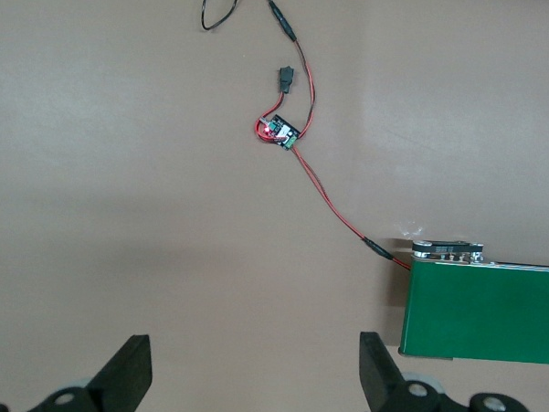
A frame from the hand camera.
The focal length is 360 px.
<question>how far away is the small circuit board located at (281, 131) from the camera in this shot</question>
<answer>22 in from the camera.</answer>
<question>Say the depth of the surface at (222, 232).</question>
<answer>23 in.</answer>
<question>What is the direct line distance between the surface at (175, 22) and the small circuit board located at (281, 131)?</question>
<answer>It comes to 9 in.</answer>
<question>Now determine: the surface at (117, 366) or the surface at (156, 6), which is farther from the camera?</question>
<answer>The surface at (156, 6), it's more distant.</answer>
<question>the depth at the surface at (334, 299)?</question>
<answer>Around 23 in.</answer>
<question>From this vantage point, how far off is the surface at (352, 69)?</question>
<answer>The surface at (352, 69) sits about 22 in away.</answer>
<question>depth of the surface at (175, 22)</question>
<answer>21 in or so.</answer>
